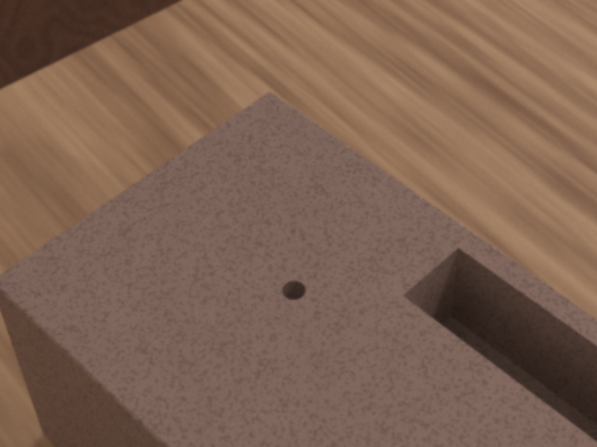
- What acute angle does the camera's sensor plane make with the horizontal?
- Around 40 deg.
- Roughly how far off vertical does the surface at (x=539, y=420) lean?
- Around 90 deg.
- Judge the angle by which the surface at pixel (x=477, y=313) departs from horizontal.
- Around 90 deg.
